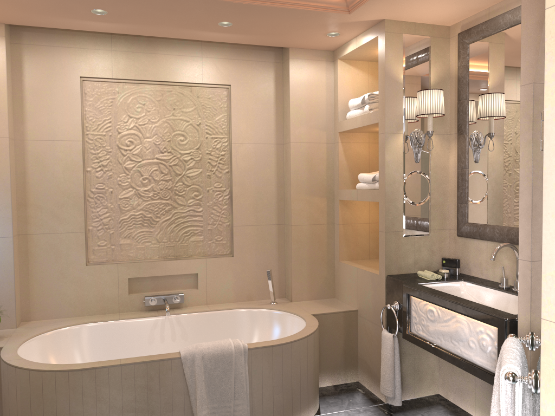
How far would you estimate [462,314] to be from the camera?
2.38 metres

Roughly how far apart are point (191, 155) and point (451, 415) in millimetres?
2502

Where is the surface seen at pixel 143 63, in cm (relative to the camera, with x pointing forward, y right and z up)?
(347, -97, 104)

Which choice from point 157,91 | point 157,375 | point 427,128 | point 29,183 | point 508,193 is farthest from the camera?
point 157,91

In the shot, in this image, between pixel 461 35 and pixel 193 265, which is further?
pixel 193 265

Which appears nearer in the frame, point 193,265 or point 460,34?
point 460,34

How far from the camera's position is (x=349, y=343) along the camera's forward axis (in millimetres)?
3494

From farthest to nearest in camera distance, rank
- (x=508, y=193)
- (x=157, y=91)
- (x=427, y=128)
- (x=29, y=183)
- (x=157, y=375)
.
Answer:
(x=157, y=91)
(x=29, y=183)
(x=427, y=128)
(x=508, y=193)
(x=157, y=375)

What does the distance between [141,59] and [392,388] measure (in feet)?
9.17

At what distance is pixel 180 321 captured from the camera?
136 inches

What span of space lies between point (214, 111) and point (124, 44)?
779 mm

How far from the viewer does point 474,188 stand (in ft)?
9.86

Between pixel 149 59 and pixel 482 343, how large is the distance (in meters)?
2.83

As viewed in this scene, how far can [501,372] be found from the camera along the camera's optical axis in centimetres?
131

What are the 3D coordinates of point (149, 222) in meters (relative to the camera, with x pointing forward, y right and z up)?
(3.55, -0.95, -0.11)

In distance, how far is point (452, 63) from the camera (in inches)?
126

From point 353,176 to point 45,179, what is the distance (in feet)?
7.36

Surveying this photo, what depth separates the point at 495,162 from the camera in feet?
9.30

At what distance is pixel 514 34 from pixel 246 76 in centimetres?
187

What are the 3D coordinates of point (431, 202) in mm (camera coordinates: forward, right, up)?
(3222, 1030, 35)

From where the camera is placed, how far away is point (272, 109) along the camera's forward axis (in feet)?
12.4

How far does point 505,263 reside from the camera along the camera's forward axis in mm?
2805
